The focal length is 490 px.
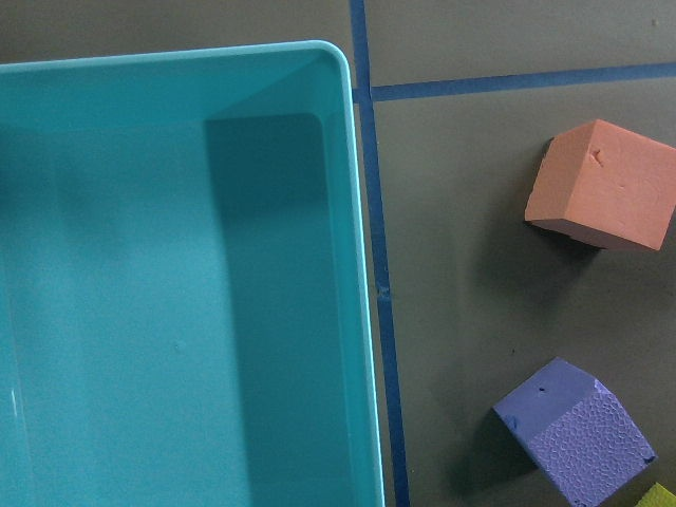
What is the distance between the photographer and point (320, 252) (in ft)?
1.112

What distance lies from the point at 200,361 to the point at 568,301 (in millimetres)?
265

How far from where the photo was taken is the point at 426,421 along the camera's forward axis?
1.157ft

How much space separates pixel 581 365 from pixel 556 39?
232mm

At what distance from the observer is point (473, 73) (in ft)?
1.107

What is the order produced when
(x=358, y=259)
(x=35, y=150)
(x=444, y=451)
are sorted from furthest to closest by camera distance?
(x=444, y=451)
(x=35, y=150)
(x=358, y=259)

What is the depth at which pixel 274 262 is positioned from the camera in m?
0.338

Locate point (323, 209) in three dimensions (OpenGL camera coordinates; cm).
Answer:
(-1.0, 3.2, -33.7)

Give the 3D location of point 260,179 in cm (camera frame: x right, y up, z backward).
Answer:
(-5.3, 5.2, -33.3)

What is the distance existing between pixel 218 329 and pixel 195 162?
0.115 metres

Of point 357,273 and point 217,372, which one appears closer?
point 357,273

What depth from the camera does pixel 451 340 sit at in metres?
0.350

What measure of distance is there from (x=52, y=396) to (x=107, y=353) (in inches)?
1.92

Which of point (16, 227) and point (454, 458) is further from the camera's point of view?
point (454, 458)

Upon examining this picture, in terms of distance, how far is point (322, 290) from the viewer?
0.341 metres

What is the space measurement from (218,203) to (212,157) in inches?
1.21

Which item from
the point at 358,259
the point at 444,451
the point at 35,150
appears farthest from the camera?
the point at 444,451

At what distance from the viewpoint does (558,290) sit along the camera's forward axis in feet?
1.151

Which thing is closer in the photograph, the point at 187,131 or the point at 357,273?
the point at 357,273

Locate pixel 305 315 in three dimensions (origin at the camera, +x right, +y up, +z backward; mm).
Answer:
(-23, -42, -342)

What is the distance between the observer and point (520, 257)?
34.8 cm

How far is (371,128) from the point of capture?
337 mm

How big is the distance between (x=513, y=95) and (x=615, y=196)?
101 millimetres
